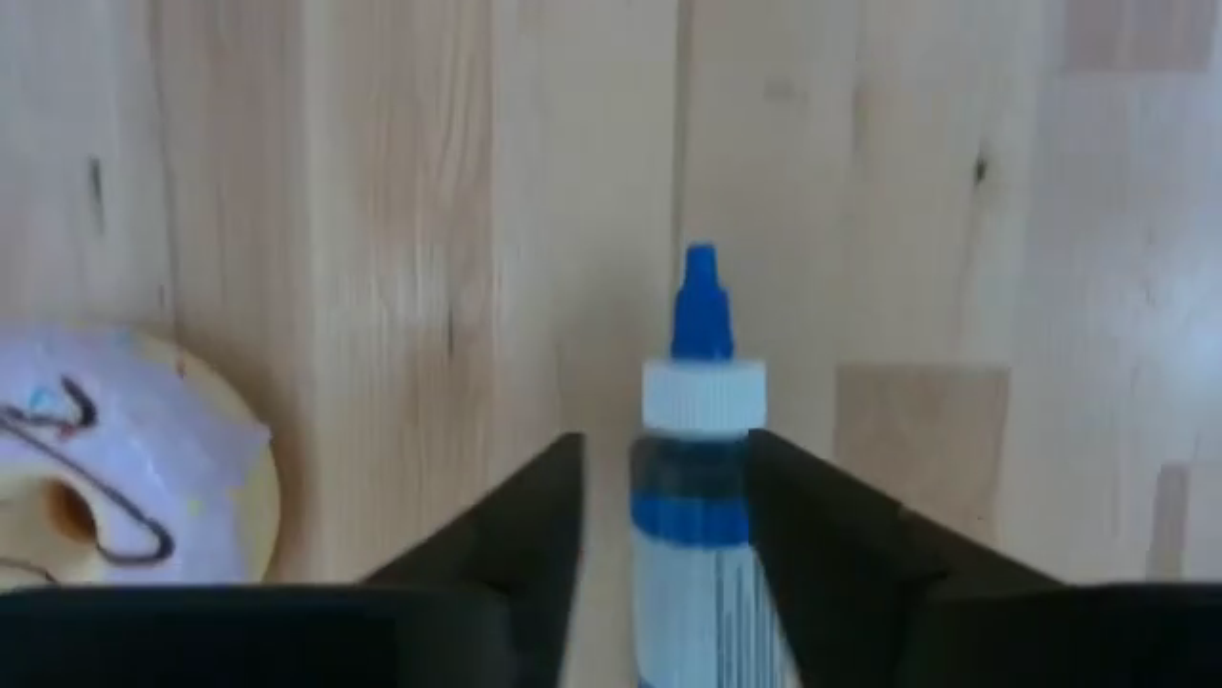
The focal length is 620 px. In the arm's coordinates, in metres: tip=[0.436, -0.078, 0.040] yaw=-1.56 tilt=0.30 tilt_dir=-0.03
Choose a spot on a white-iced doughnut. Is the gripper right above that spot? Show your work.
White-iced doughnut: pixel (105, 476)
Going straight down, the gripper lands at: (665, 442)
Offset right in the image ~ -0.114 m
Offset up in the image ~ -0.007 m
Image right, in the arm's axes = (cos(yaw), sin(yaw)) = (cos(-1.56), sin(-1.56)) = (0.011, -1.000)
Image up, in the arm's axes = (-sin(yaw), cos(yaw)) = (1.000, 0.011)
Move = offset right * image right + offset up * image up = -0.114 * (0.011, -1.000) + (-0.007) * (1.000, 0.011) = (-0.008, 0.114) m
Target = tip + move = (0.436, -0.078) + (-0.008, 0.114) = (0.428, 0.036) m
Length of the move = sqrt((-0.008)**2 + 0.114**2) = 0.114 m
Lined up (within 0.02 m)? 0.114 >= 0.02, so no
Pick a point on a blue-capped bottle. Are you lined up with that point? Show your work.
Blue-capped bottle: pixel (697, 501)
Going straight down, the gripper lands at: (665, 442)
Offset right in the image ~ 0.006 m
Offset up in the image ~ -0.011 m
Image right, in the arm's axes = (cos(yaw), sin(yaw)) = (cos(-1.56), sin(-1.56)) = (0.011, -1.000)
Image up, in the arm's axes = (-sin(yaw), cos(yaw)) = (1.000, 0.011)
Move = offset right * image right + offset up * image up = 0.006 * (0.011, -1.000) + (-0.011) * (1.000, 0.011) = (-0.011, -0.006) m
Target = tip + move = (0.436, -0.078) + (-0.011, -0.006) = (0.425, -0.084) m
Length of the move = sqrt((-0.011)**2 + (-0.006)**2) = 0.013 m
Lined up (within 0.02 m)? 0.013 < 0.02, so yes
